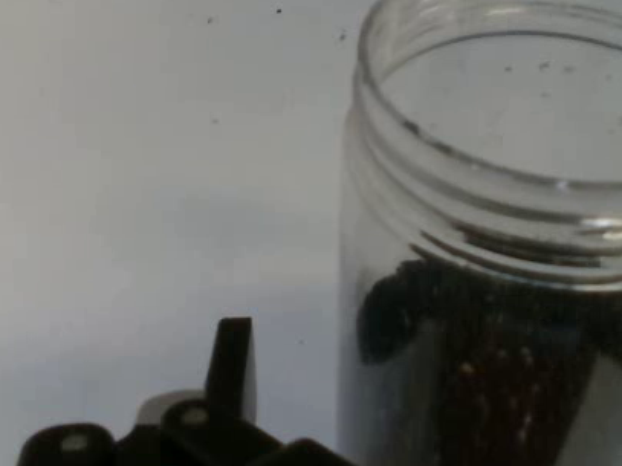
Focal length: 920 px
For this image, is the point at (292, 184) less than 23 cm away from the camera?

Nope.

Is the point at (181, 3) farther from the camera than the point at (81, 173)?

Yep.

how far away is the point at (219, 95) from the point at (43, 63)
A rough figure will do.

Around 9 cm.

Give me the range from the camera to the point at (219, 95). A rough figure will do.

Around 43 cm.

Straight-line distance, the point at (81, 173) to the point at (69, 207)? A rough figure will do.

Around 2 cm.

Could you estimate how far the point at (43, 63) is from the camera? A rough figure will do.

Around 45 cm.

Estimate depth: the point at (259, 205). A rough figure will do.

Around 38 cm.

